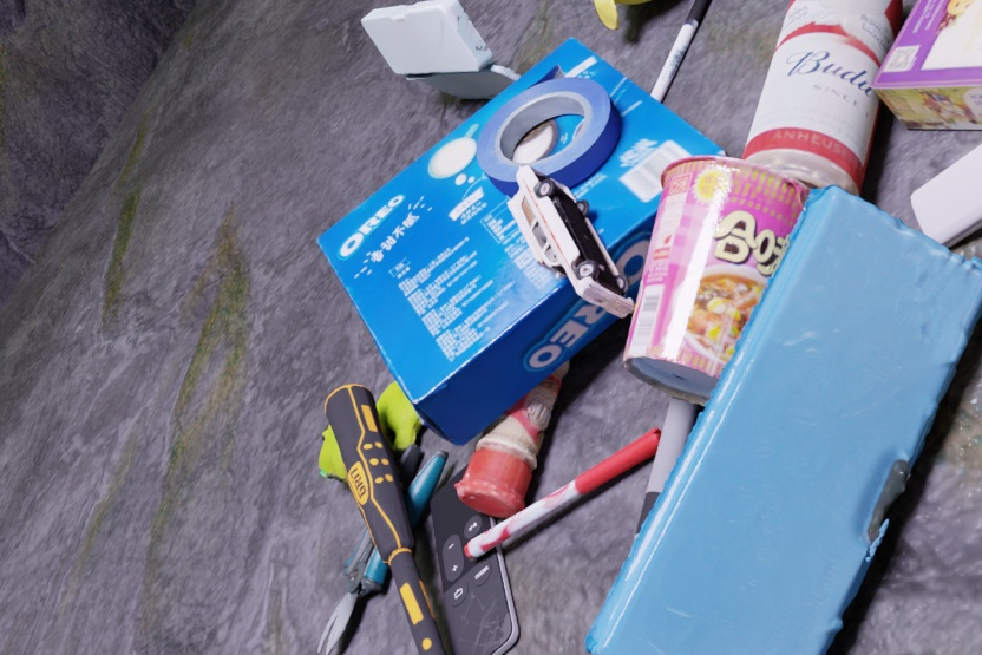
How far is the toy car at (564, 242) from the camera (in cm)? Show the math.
Edge pixels: (527, 165), (608, 313)
Physical size ≈ 9.5 cm
Size in pixels = √((608 - 527)² + (313 - 165)²) = 169 px
Focal length ≈ 1080 px
Distance from the camera = focal length × physical size / size in pixels = 1080 × 9.5 / 169 = 60.7 cm
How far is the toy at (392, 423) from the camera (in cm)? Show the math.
Edge pixels: (320, 472), (413, 406)
Physical size ≈ 8.4 cm
Size in pixels = √((413 - 320)² + (472 - 406)²) = 114 px
Distance from the camera = focal length × physical size / size in pixels = 1080 × 8.4 / 114 = 79.6 cm
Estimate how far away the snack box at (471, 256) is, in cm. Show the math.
Edge pixels: (393, 378), (694, 126)
Physical size ≈ 25.6 cm
Size in pixels = √((694 - 393)² + (378 - 126)²) = 393 px
Distance from the camera = focal length × physical size / size in pixels = 1080 × 25.6 / 393 = 70.4 cm
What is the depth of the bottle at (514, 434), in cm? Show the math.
Edge pixels: (561, 365), (514, 513)
Physical size ≈ 9.6 cm
Size in pixels = √((561 - 514)² + (513 - 365)²) = 155 px
Distance from the camera = focal length × physical size / size in pixels = 1080 × 9.6 / 155 = 66.9 cm
